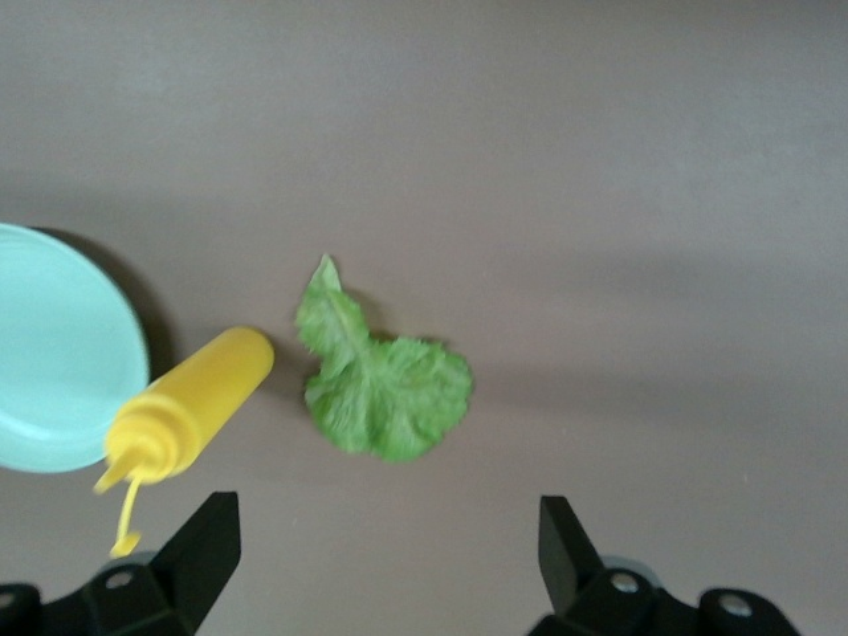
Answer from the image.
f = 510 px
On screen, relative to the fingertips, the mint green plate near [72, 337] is higher.
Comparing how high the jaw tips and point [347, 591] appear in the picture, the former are higher.
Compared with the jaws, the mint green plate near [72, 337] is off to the left.
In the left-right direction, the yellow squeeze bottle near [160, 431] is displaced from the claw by 0.12 metres to the left.
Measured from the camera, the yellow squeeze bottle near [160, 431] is 0.26 metres away.
